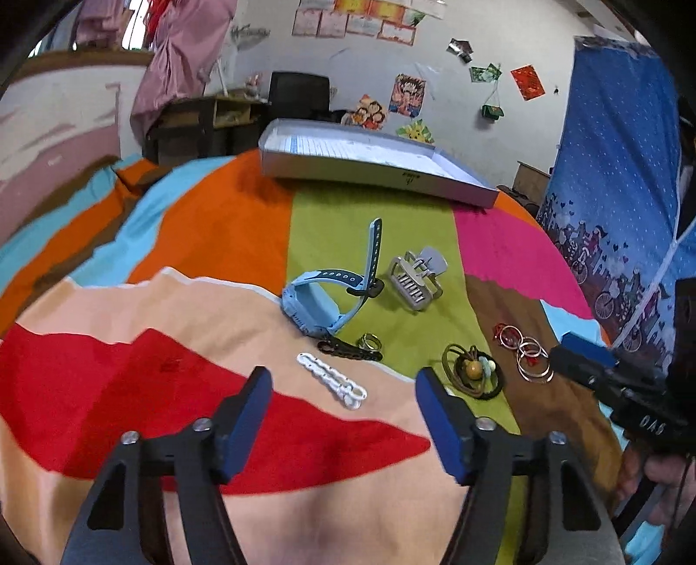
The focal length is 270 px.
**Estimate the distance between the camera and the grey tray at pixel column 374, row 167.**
28 centimetres

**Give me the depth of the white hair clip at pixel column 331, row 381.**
18 centimetres

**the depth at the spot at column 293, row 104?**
143 centimetres

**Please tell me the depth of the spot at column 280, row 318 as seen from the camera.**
21 centimetres

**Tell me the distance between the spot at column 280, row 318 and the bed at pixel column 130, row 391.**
13 centimetres

